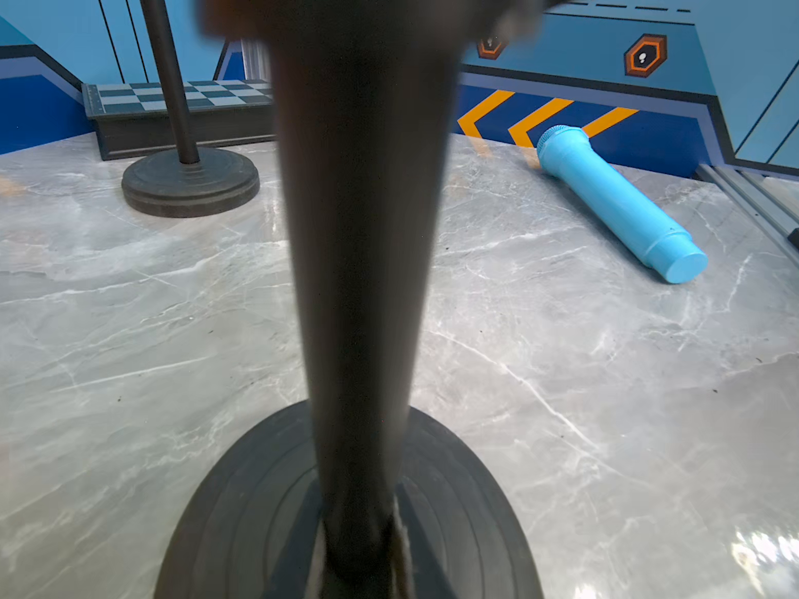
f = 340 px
How far in front of the end effector tip, along its axis, is the dark pole at pixel (170, 78)?
[a] 42.4 cm
[b] 24.7 cm
b

How far must the arm move sideways so the gripper is aligned with the dark pole at pixel (170, 78)?
[a] left: 14.6 cm
[b] right: 14.6 cm
a

Camera frame question: should the TCP go up or down to point at the dark pole at pixel (170, 78)?
[a] down
[b] up
b

